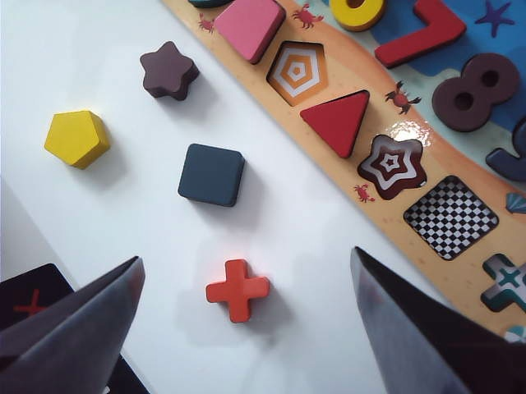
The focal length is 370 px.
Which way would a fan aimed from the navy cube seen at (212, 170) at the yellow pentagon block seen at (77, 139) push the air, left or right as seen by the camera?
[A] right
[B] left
[B]
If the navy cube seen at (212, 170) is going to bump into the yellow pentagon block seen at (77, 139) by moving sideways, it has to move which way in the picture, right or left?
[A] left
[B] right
[A]
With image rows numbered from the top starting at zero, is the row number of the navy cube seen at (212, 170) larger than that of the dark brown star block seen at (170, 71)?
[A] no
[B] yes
[B]
